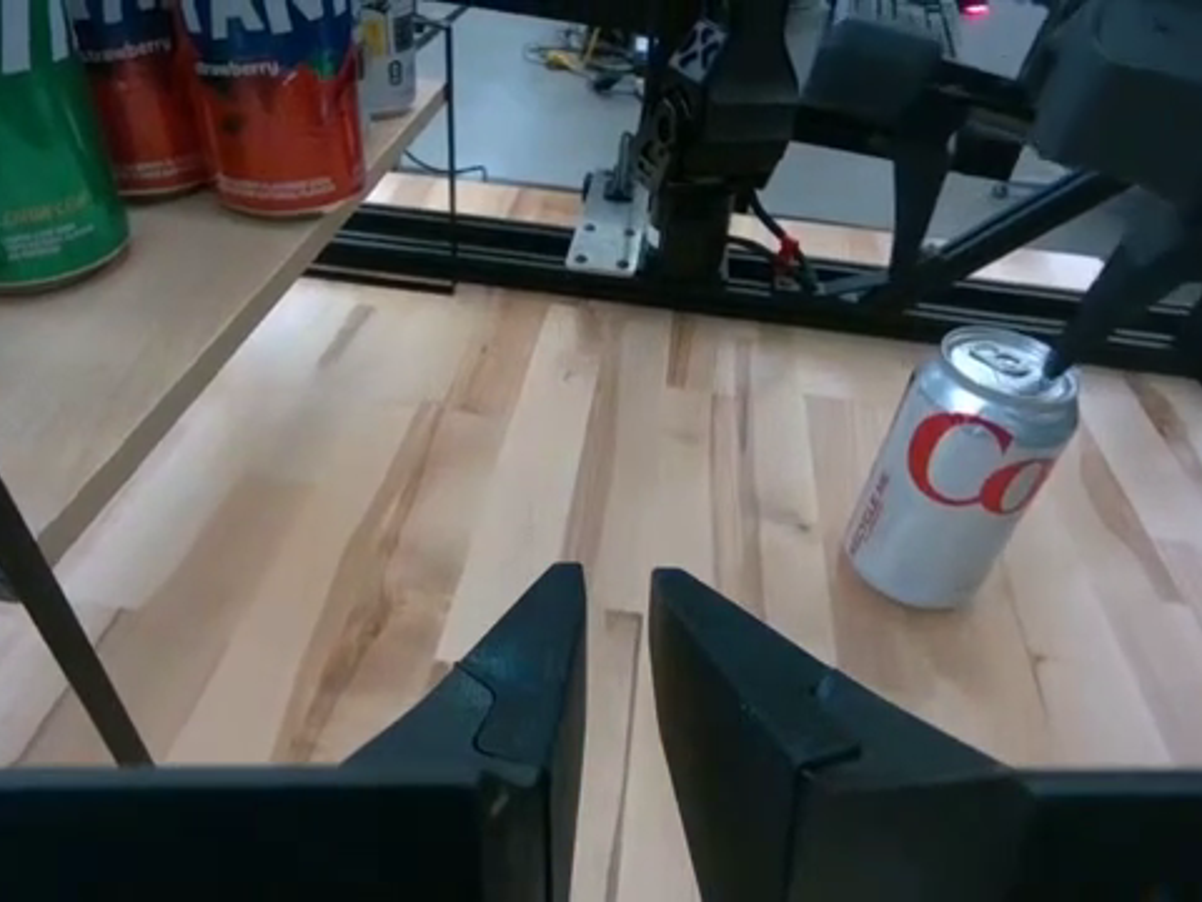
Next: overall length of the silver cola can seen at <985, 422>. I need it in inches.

5.2 in

